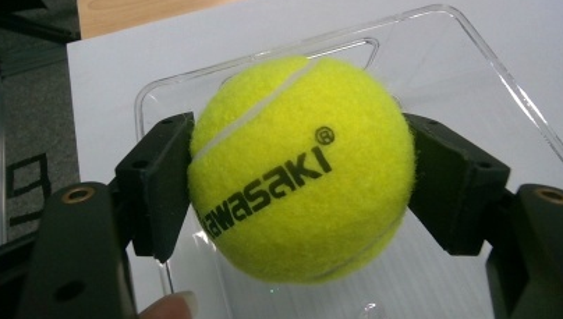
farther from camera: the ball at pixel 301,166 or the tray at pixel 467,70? tray
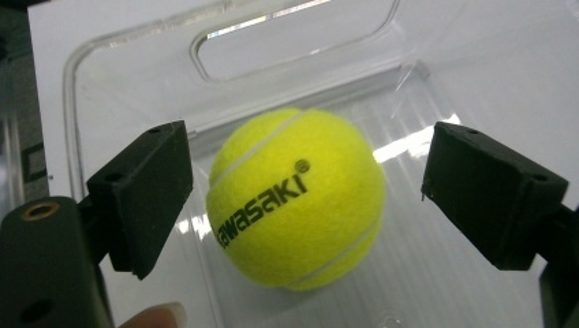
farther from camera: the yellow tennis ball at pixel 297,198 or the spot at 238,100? spot at 238,100
